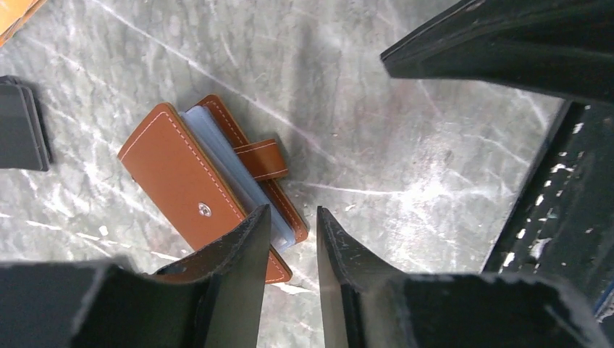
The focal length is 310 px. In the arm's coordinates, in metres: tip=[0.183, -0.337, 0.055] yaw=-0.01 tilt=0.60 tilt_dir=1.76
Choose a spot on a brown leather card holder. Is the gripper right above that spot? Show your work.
Brown leather card holder: pixel (181, 170)
Where the gripper would land: (306, 183)
Error right in the image ≈ -0.057 m
Error up in the image ≈ 0.017 m
Image right, in the arm's axes = (cos(yaw), sin(yaw)) = (cos(-0.01), sin(-0.01)) = (1.000, -0.010)
Image up, in the arm's axes = (-sin(yaw), cos(yaw)) = (0.010, 1.000)
Move = error right * image right + error up * image up = -0.057 * (1.000, -0.010) + 0.017 * (0.010, 1.000) = (-0.057, 0.018) m
Target = tip + move = (0.183, -0.337) + (-0.057, 0.018) = (0.126, -0.319) m
Distance to move = sqrt((-0.057)^2 + 0.018^2) = 0.060 m
Lined up (within 0.02 m)? 0.060 >= 0.02, so no
